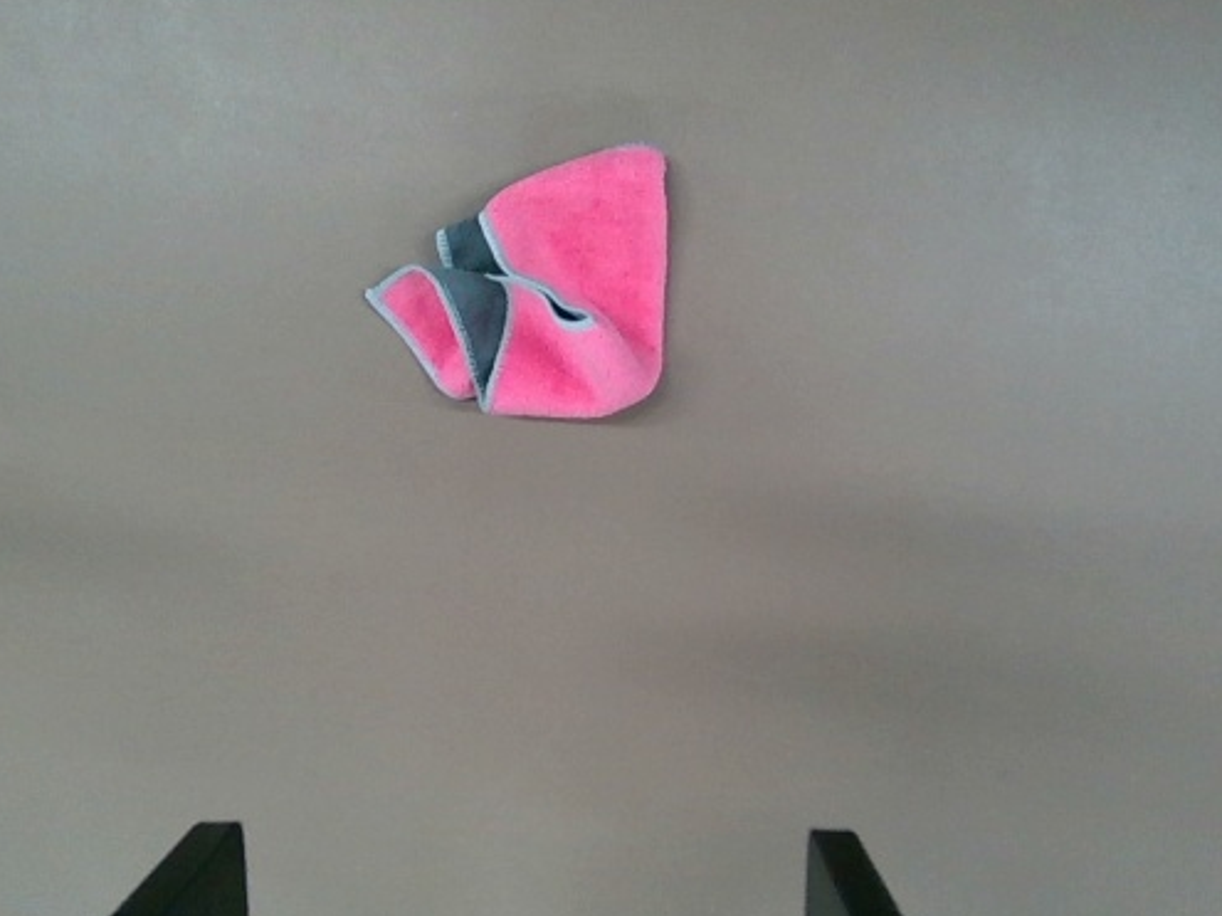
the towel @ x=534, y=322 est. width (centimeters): 16.1
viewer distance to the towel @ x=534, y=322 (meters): 0.523
